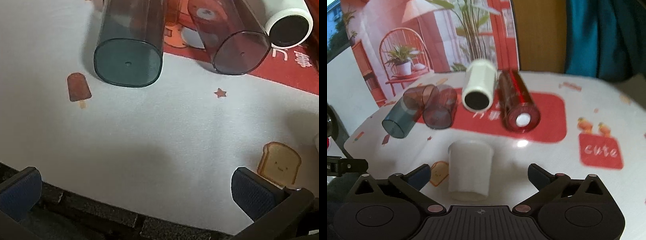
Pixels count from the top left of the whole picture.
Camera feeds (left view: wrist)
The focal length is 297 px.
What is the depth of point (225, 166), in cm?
24.1
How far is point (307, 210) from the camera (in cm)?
7.9
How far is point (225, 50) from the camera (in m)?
0.283
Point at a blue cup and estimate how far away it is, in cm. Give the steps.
Pixel: (130, 37)
Edge pixels: (99, 29), (163, 38)
Apparent size = √((163 - 99)² + (38 - 29)²) = 65 px
Actual size ≈ 5.9 cm
Depth = focal length × actual size / apparent size = 297 × 5.9 / 65 = 27.0 cm
